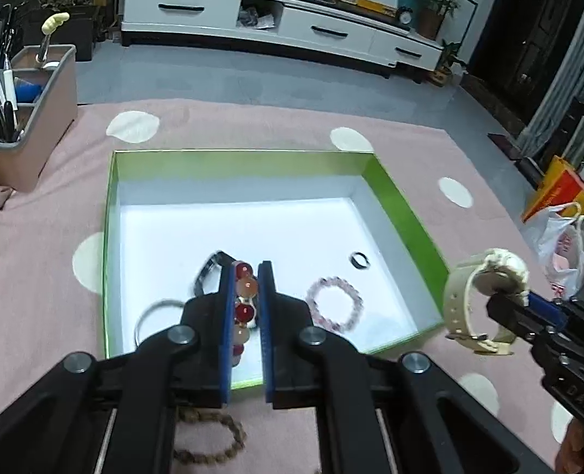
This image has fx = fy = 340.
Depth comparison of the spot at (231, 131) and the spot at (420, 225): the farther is the spot at (231, 131).
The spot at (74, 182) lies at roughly 11.9 inches from the camera.
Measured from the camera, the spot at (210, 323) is 3.5 inches away.
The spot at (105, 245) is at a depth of 7.8 inches.
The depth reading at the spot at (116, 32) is 53.2 inches.
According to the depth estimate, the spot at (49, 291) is 9.0 inches from the camera.
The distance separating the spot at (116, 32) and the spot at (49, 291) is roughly 68.8 inches.
